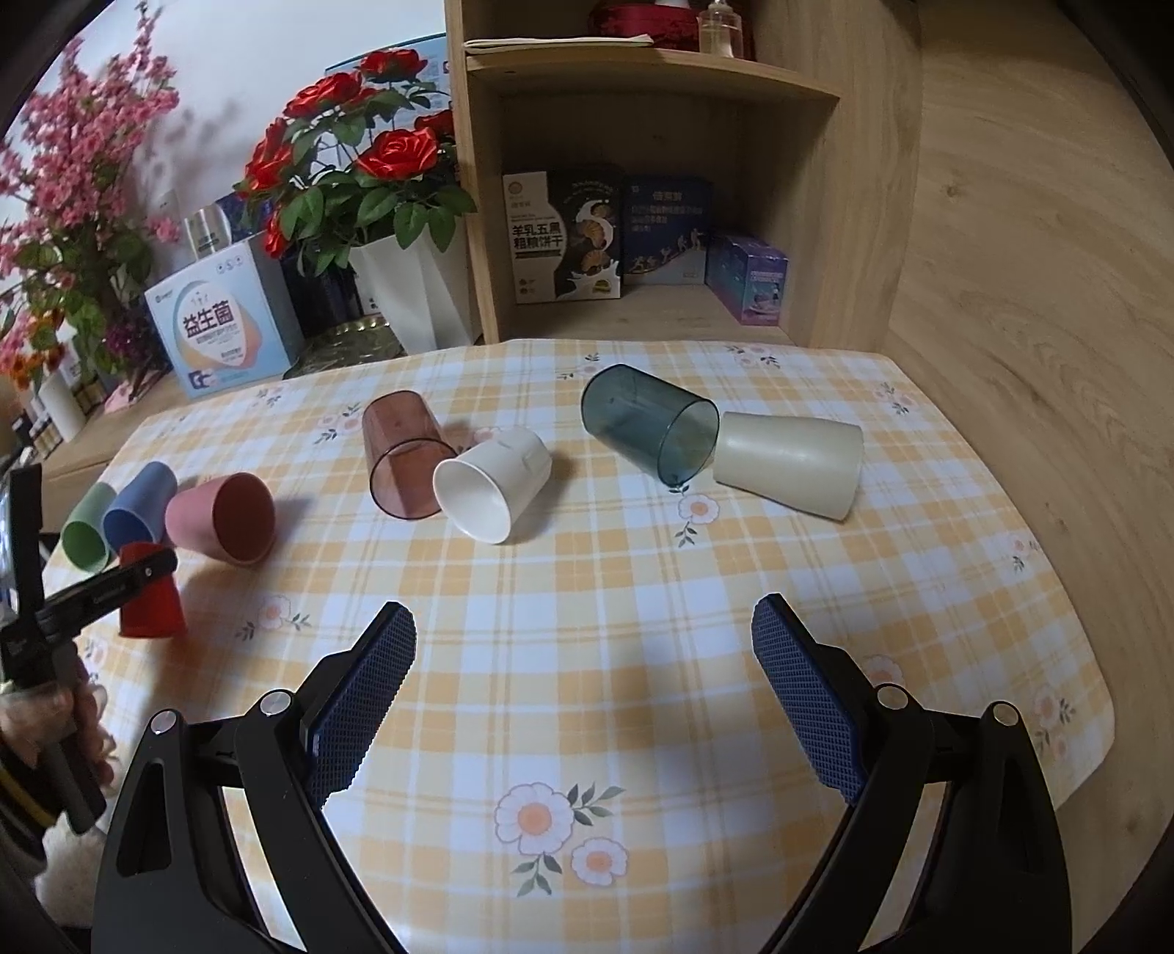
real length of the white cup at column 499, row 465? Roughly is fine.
I make the white cup at column 499, row 465 about 8 cm.
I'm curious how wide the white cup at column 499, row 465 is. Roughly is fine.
I'd put it at 6 cm.
